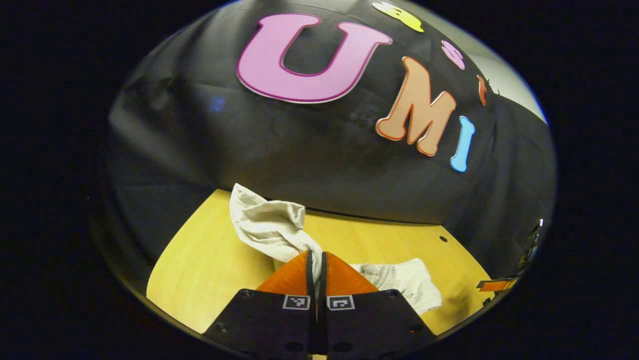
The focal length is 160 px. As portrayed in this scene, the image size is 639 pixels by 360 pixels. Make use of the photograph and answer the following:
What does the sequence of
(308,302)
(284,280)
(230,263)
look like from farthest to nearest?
(230,263) → (284,280) → (308,302)

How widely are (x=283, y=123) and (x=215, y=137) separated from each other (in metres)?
0.17

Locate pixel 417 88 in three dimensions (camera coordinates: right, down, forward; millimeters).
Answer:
(278, -302, 312)

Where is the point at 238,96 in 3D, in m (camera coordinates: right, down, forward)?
(-0.176, -0.216, 0.271)

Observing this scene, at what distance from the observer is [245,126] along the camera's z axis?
317mm

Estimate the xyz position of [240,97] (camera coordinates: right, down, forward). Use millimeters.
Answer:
(-171, -212, 274)

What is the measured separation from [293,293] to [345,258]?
316 mm

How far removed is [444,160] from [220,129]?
0.72 meters

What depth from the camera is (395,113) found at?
348mm

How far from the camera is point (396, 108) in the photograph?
1.116ft

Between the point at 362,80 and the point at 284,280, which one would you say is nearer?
the point at 284,280

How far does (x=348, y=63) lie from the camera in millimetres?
261

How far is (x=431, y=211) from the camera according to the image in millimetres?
598

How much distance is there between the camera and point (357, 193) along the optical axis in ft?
1.56

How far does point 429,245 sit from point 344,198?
1.383ft

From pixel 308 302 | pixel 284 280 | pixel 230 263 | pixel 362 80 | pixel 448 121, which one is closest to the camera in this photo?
pixel 308 302

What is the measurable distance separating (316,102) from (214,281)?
450mm

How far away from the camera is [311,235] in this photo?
15.87 inches

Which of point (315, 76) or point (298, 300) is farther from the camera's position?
point (315, 76)

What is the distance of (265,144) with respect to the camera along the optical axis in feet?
1.16

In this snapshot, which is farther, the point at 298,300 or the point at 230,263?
the point at 230,263

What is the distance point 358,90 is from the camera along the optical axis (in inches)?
12.05

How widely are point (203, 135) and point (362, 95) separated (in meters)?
0.40
